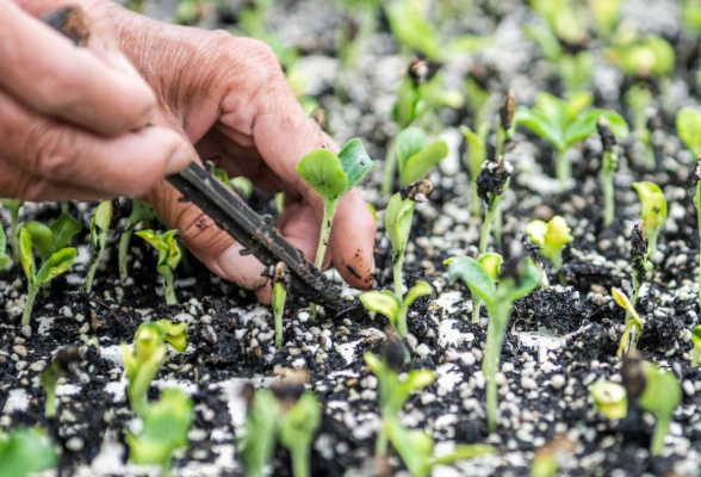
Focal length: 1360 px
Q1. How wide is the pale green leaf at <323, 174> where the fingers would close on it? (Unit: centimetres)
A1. 1.1 cm.

